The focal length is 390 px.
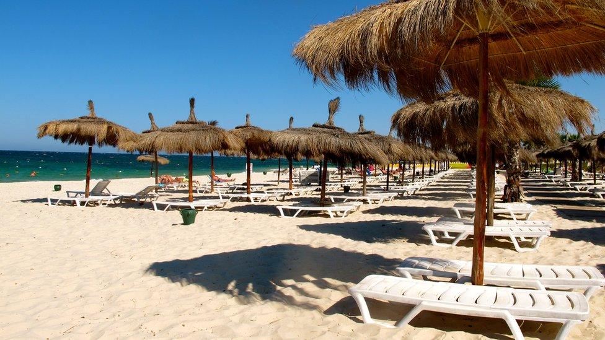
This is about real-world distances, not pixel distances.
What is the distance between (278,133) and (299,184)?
9.96 meters

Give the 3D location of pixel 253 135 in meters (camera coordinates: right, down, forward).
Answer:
(-1.51, -1.05, 12.12)

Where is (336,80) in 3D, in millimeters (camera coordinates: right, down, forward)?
(255, -665, 2922)

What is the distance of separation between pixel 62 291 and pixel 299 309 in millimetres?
2408

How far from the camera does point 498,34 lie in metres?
3.60

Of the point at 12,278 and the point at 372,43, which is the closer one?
the point at 372,43

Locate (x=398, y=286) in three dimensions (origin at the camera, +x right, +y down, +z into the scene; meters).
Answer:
(0.72, 0.87, 2.93)

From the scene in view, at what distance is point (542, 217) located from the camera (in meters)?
8.37

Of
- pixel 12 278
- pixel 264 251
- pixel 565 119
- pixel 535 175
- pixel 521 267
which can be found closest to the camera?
pixel 521 267

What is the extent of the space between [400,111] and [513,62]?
375cm

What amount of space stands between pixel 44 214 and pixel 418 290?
30.5ft

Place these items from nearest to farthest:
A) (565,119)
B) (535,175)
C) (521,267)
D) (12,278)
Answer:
(521,267), (12,278), (565,119), (535,175)

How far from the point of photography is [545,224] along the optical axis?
5.79 meters

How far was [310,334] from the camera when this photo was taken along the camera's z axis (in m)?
2.79

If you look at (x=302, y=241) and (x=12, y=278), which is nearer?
(x=12, y=278)

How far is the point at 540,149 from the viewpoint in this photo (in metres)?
24.2

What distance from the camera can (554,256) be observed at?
5031 mm

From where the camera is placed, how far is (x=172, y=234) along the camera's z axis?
267 inches

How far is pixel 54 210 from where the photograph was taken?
9.95 meters

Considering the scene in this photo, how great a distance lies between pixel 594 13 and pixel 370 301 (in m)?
2.66

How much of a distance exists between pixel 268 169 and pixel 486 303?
200 ft

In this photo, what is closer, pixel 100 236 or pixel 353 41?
pixel 353 41

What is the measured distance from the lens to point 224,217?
8.64 meters
